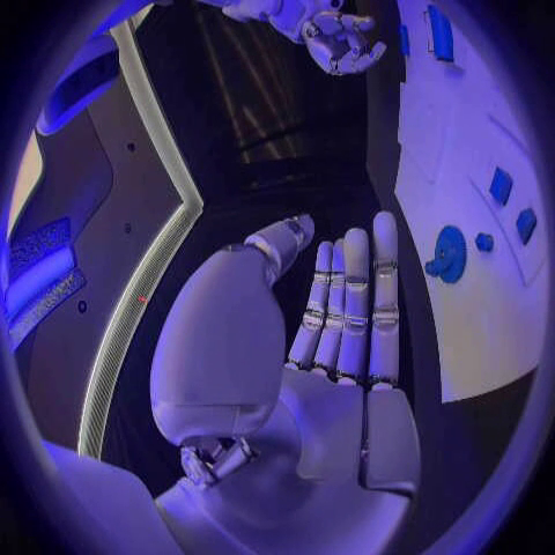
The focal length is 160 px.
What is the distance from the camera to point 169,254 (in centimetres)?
124.7

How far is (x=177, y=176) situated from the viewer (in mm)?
1340

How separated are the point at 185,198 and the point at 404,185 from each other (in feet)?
5.87

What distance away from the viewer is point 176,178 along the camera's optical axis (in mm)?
1330

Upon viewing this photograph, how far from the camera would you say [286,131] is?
0.98 meters

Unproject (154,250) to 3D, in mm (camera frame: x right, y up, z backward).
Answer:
(-1134, 191, -1148)

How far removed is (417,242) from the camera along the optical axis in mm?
208

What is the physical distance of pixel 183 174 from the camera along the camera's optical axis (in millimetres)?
1389

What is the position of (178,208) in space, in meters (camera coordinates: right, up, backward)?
(-1.042, 0.564, -1.369)

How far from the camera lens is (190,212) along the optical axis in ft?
4.71

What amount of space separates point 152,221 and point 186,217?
35.7 centimetres

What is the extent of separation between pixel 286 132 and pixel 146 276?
149.9 centimetres

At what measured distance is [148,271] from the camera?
110.0 centimetres

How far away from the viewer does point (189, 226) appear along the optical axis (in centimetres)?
141.5

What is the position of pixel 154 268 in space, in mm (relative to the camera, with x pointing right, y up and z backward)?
(-1118, 56, -1138)
